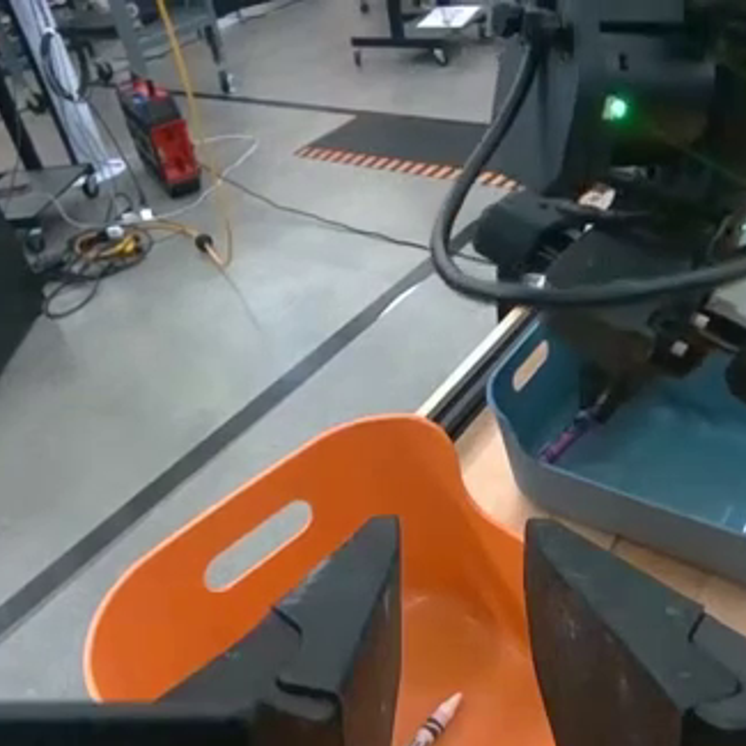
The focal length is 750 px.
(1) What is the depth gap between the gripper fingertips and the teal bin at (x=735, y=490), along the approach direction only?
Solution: 30.8 centimeters
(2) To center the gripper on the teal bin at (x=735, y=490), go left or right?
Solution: right
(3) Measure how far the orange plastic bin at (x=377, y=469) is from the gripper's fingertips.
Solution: 26.0 centimeters
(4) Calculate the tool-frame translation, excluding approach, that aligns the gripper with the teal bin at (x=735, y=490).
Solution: 19.2 centimeters right and 13.6 centimeters down
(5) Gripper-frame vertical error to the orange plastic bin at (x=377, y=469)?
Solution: 9.3 centimeters down
